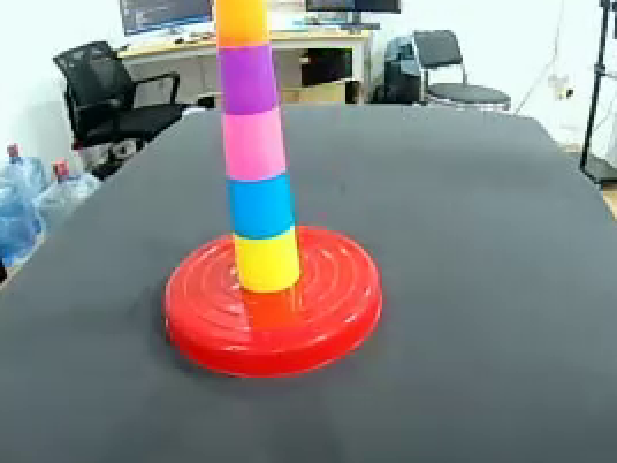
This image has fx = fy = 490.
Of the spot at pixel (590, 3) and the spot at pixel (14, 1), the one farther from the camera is the spot at pixel (590, 3).
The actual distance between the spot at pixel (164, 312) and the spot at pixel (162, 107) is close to 98.7 inches.
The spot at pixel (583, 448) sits 9.6 inches from the camera.
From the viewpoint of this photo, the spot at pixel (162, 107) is 104.4 inches away.
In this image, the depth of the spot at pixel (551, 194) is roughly 22.2 inches.
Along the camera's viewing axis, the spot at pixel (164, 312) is 15.2 inches out.
